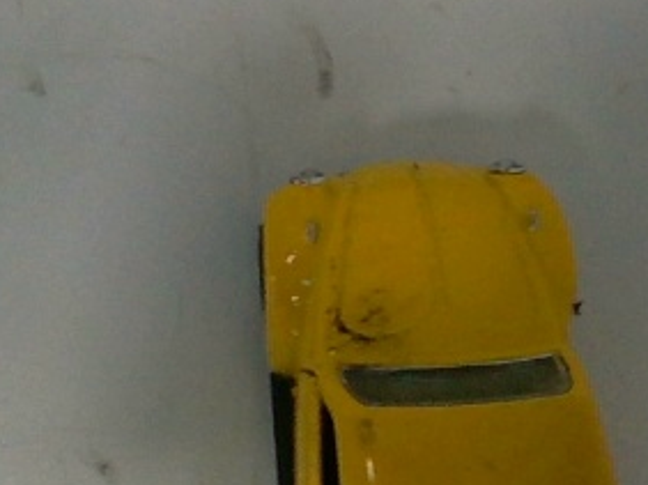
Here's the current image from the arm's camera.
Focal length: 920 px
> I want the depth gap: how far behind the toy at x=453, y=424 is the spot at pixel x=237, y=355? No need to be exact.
Roughly 40 mm.
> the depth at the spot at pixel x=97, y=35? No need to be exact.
Approximately 163 mm.
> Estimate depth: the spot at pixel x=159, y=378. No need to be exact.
About 148 mm from the camera.
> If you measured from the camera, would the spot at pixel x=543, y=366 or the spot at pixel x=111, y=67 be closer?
The closer one is the spot at pixel x=543, y=366.
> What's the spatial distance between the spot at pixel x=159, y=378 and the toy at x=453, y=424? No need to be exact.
Approximately 56 mm.
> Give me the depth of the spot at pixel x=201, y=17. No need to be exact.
Its depth is about 166 mm.
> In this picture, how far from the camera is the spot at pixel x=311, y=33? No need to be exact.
Maybe 169 mm.
